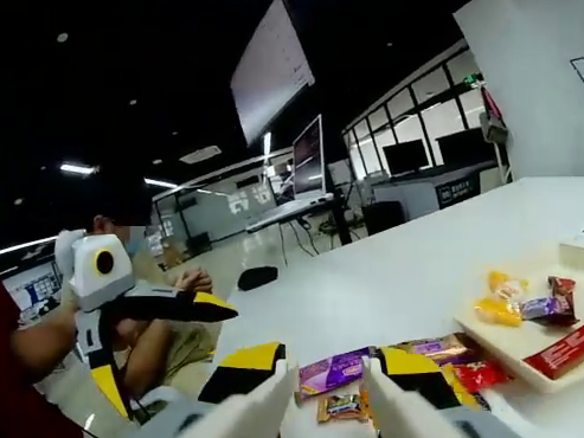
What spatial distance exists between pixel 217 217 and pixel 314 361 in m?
5.077

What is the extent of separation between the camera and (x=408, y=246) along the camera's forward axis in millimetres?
470

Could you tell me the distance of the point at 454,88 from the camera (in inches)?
109.18

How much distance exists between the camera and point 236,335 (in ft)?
1.109

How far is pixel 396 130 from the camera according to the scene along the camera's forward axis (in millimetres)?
4452

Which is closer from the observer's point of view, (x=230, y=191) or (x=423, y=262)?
(x=423, y=262)

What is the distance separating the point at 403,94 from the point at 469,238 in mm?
4551

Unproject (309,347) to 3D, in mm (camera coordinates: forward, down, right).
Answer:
(258, 146, 17)

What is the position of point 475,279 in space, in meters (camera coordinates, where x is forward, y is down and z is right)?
(0.254, 0.078, 0.237)

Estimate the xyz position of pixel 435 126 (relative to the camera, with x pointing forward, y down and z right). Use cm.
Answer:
(345.2, -160.2, 231.0)

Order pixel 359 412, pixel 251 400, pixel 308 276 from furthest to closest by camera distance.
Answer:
pixel 308 276, pixel 359 412, pixel 251 400

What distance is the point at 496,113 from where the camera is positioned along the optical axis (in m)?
1.682

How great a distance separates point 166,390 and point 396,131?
5128 millimetres

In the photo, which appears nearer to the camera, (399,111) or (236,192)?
(399,111)

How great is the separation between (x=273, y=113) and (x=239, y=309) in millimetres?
631

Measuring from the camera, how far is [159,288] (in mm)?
258

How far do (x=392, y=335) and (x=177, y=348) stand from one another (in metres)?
0.632

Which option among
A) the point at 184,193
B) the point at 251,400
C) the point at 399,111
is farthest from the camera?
the point at 184,193

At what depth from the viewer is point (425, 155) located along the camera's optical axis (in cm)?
264.5

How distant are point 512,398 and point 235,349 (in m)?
0.316

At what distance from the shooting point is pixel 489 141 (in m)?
1.826

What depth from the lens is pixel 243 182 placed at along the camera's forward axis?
16.887 feet

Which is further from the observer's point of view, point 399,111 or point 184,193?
point 184,193
